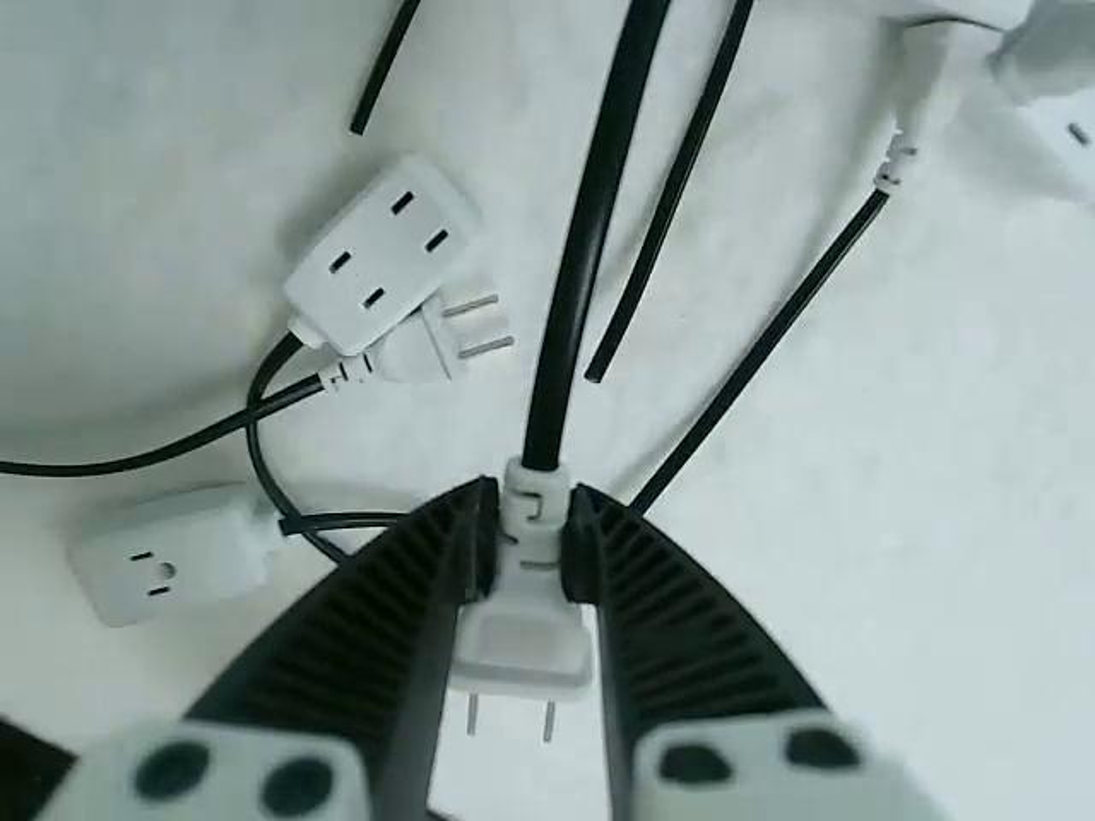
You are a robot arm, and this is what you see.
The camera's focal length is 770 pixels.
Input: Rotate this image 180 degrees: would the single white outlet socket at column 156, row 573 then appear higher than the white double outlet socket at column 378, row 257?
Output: yes
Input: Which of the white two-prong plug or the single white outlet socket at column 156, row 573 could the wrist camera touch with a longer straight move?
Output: the single white outlet socket
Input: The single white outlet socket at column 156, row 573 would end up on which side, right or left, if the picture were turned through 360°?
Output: left
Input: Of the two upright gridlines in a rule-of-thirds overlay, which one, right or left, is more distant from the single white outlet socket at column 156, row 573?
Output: right
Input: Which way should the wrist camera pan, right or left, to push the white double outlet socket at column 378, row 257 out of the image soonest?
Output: right
